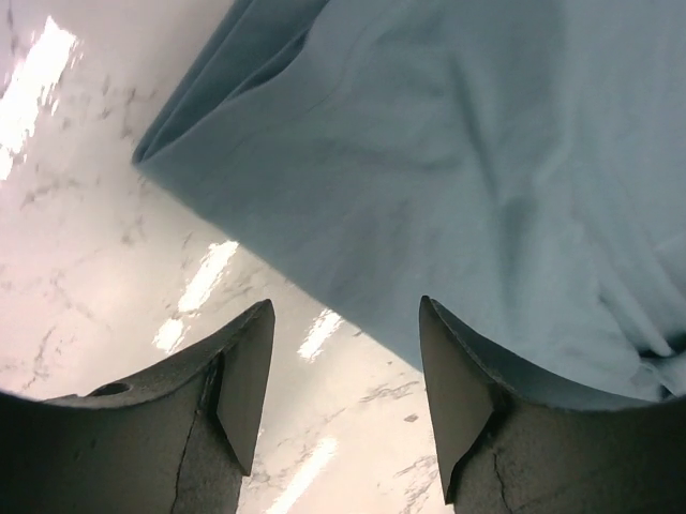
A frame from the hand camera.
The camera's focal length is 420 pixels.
Question: Using depth, how far is the spot at pixel (181, 348) from the spot at pixel (360, 490)?
Answer: Best guess: 0.182 meters.

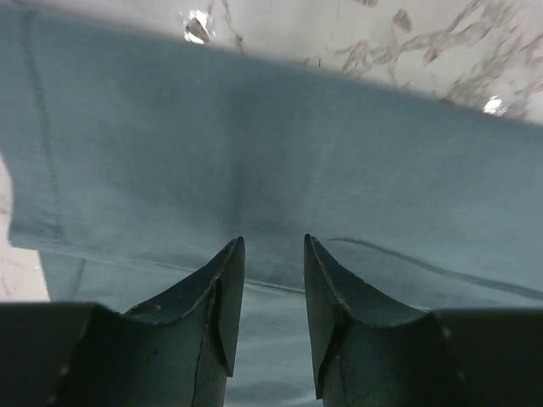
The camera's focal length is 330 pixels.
Question: Using depth, how far is the spot at pixel (424, 139) from the spot at pixel (331, 199)?
Answer: Best guess: 0.051 meters.

